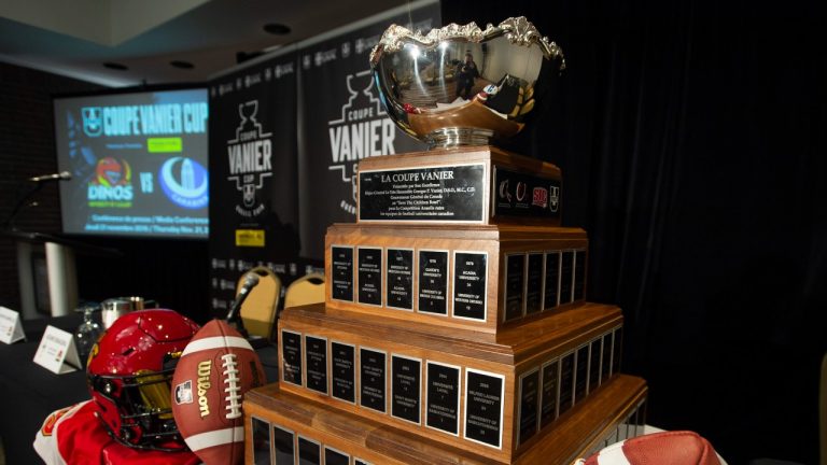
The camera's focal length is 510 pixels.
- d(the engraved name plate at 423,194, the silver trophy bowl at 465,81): 20.8 cm
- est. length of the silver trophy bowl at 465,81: 32.2 cm
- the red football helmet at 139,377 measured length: 28.1 cm
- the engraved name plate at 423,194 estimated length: 22.1 cm
